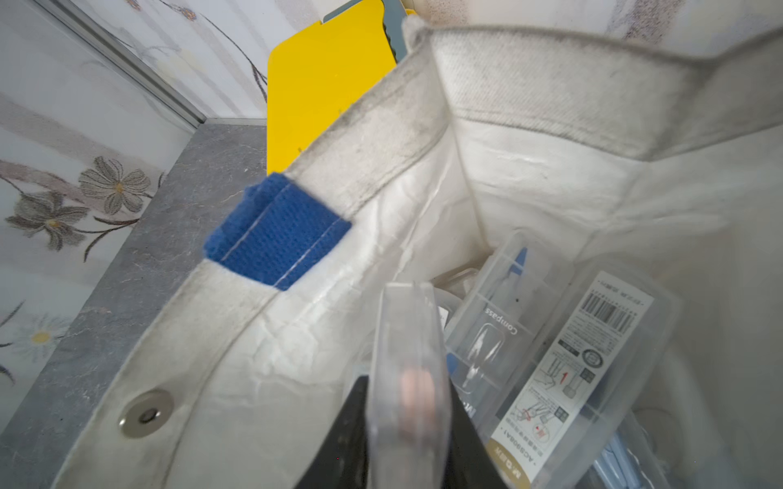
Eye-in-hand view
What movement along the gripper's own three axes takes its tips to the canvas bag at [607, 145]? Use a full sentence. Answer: My fingers reach the canvas bag once I move 6.2 cm to the right, 7.4 cm up and 2.2 cm forward.
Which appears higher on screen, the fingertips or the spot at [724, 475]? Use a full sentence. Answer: In the picture, the fingertips appear higher than the spot at [724, 475].
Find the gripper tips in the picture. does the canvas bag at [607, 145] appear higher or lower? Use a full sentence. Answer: The canvas bag at [607, 145] is higher in the picture.
